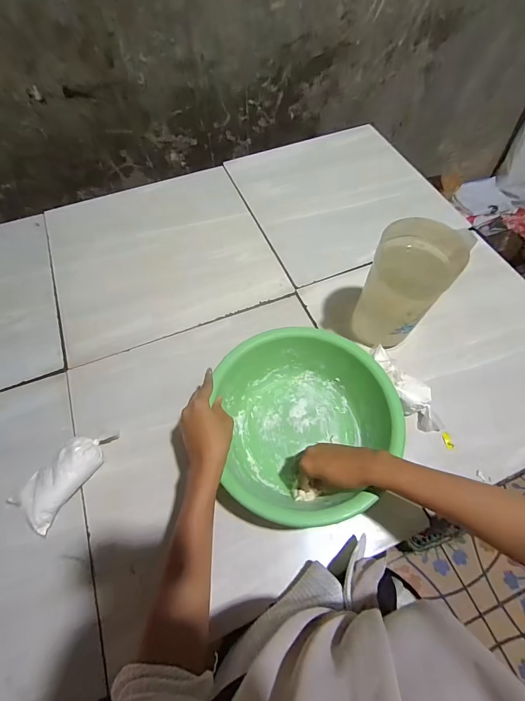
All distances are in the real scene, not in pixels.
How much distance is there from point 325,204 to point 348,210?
0.068 metres

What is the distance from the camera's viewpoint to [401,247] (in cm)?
51.7

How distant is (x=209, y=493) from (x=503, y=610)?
1334 mm

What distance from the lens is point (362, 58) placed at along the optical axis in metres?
1.189

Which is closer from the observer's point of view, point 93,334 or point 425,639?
point 425,639

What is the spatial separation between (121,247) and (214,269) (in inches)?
8.36

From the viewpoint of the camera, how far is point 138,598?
45.6cm

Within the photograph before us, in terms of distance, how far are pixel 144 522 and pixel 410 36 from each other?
1719mm

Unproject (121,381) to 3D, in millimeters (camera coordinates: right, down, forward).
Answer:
(-259, 57, 605)

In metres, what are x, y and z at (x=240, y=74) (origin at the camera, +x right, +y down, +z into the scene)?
(-0.074, -0.908, 1.082)

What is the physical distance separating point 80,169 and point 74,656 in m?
1.301

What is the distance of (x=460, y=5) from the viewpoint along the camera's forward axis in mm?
1170

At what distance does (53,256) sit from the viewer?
78.5 cm

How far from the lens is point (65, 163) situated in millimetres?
1109

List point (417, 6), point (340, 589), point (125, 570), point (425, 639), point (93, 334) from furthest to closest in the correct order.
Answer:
point (417, 6), point (93, 334), point (125, 570), point (340, 589), point (425, 639)

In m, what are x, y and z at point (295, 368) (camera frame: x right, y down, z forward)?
(0.062, 0.035, 0.627)

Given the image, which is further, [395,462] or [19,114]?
[19,114]

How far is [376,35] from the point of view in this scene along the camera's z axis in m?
1.145

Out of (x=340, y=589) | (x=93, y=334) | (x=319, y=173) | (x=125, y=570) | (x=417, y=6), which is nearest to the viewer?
(x=340, y=589)

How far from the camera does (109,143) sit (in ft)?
3.617

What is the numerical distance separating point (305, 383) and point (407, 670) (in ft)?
1.398

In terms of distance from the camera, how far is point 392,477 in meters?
0.407
